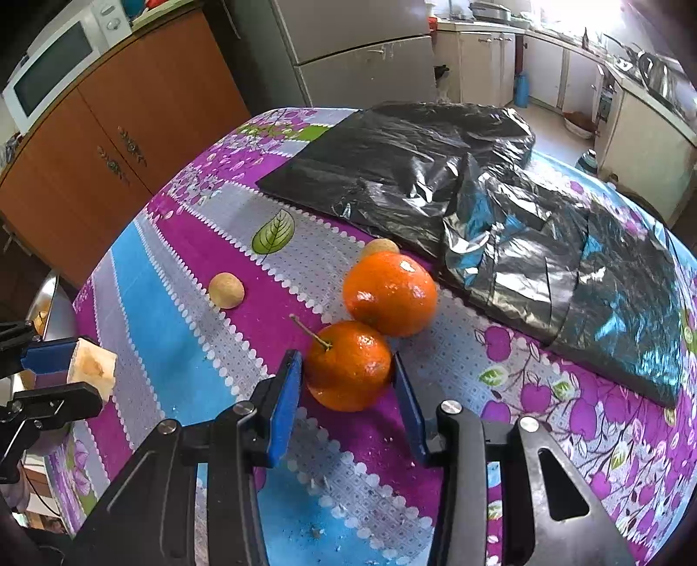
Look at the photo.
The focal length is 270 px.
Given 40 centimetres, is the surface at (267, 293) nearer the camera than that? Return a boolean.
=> true
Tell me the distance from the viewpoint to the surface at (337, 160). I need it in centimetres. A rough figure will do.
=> Depth: 23 centimetres.
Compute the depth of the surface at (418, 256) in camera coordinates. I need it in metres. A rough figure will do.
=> 0.16 metres, roughly.
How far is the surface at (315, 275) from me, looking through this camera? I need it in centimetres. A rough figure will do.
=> I'd estimate 18 centimetres.
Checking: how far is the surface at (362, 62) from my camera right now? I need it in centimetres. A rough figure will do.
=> 55 centimetres, roughly.
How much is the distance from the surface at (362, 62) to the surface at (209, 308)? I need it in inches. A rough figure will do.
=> The distance is about 30 inches.
